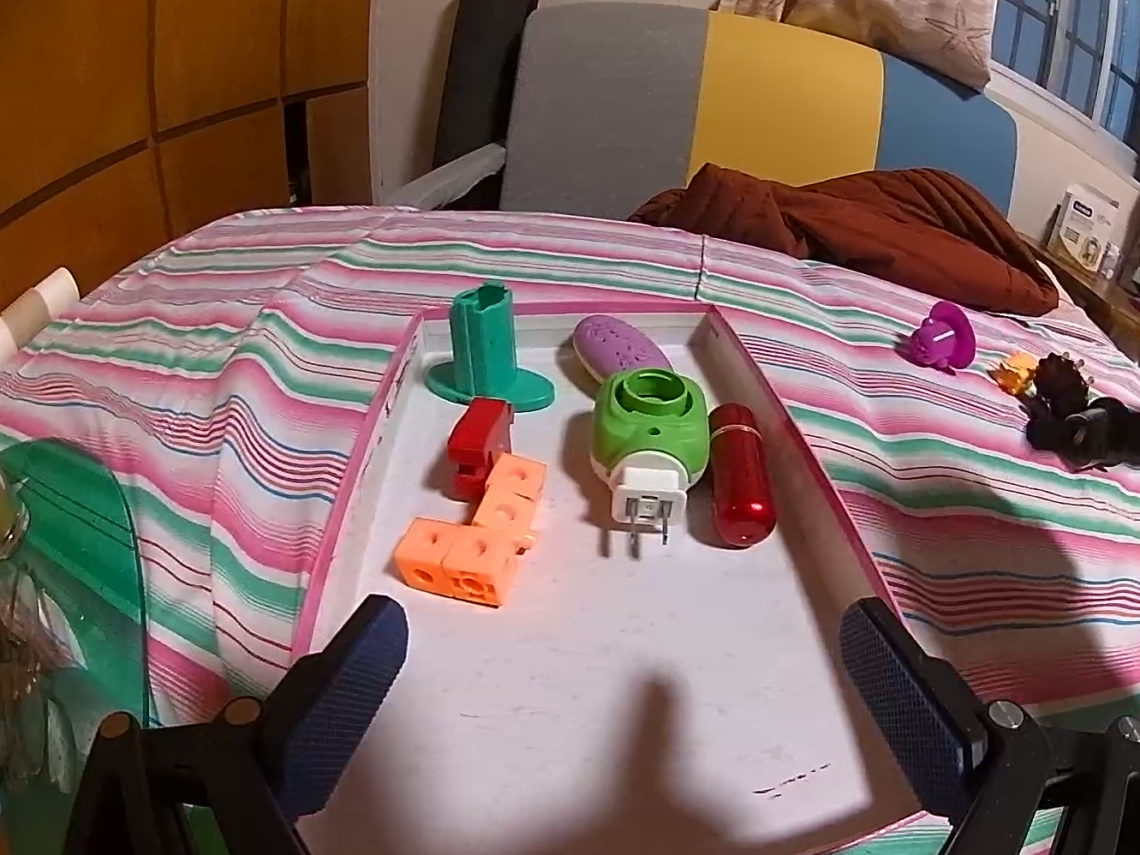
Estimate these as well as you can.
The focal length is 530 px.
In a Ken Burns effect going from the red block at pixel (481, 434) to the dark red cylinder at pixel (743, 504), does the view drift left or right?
Right

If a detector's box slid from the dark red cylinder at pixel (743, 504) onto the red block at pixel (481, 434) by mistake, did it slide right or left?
Left

